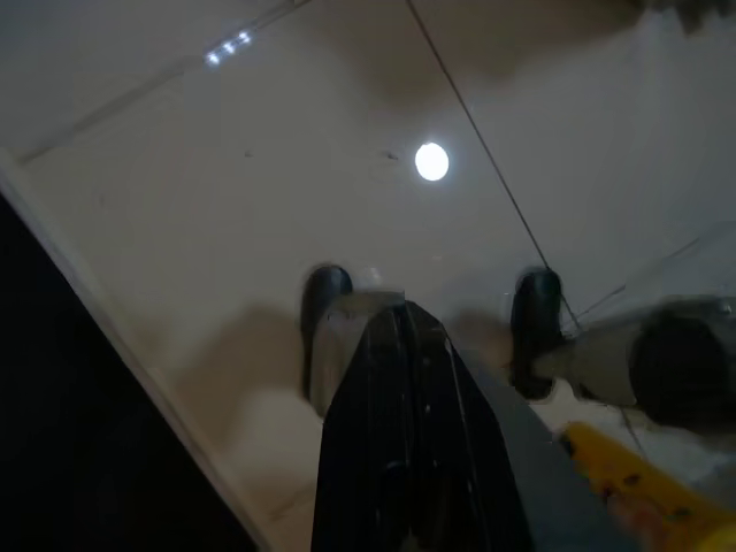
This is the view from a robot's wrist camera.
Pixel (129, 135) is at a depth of 566 millimetres.
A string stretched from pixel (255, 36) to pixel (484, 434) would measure 623 millimetres.
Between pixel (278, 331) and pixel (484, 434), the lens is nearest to pixel (484, 434).
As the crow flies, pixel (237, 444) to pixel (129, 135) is 407 millimetres.
